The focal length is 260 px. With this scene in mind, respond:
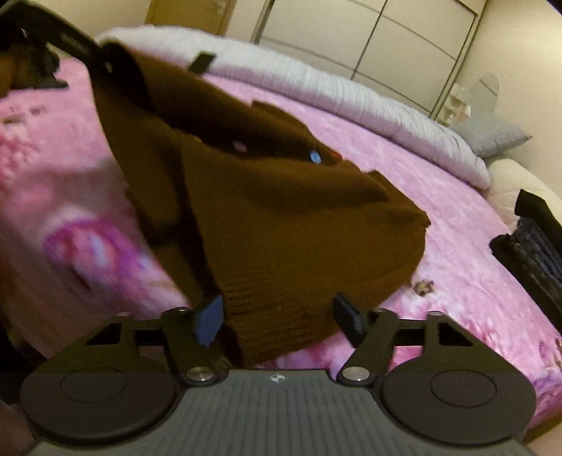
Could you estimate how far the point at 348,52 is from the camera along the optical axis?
1.712 m

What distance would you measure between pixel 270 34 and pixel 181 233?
2285 millimetres

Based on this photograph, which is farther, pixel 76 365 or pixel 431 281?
pixel 431 281

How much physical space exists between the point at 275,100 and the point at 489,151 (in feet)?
3.412

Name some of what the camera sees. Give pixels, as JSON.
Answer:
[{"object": "cardigan", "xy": [281, 217]}, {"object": "blue button", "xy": [314, 156]}]

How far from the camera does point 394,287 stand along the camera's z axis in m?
0.197

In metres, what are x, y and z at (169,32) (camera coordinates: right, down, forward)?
(-0.501, -0.920, 0.816)

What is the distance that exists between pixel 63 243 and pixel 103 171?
10.3 centimetres

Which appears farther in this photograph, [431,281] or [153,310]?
[431,281]

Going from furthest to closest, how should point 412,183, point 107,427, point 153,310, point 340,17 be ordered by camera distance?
point 340,17, point 412,183, point 153,310, point 107,427

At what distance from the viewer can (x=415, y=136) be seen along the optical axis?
0.899m

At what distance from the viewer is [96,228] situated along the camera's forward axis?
16.7cm

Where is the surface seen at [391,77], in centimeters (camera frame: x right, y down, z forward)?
(93.2, -137.5, 178.3)

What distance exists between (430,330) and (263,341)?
3.28 inches

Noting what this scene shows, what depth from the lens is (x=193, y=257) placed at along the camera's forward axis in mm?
155

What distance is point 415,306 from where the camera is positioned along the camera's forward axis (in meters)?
0.227

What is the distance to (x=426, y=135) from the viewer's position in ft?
2.959

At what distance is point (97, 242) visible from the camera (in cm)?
15.9
